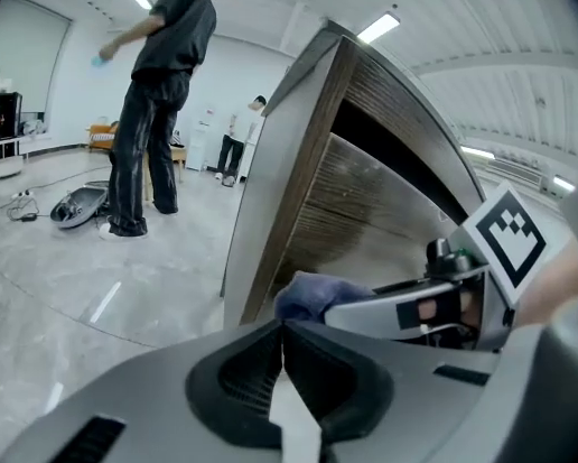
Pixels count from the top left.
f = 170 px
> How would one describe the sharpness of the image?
Somewhat soft and blurry.
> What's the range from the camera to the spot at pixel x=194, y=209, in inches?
56.0 inches
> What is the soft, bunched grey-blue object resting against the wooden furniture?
It appears to be a crumpled piece of cloth.
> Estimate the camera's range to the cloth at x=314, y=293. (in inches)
5.3 inches
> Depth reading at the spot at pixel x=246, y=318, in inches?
7.7 inches
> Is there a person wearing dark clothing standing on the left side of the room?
Yes, a person in dark clothing is standing on the left.
